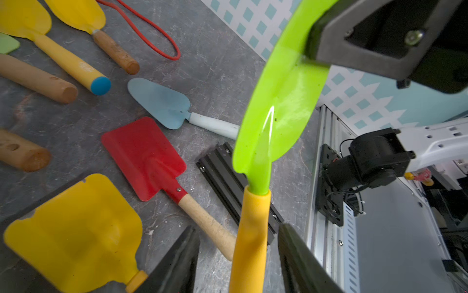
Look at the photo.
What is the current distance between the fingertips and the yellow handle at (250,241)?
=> 9 mm
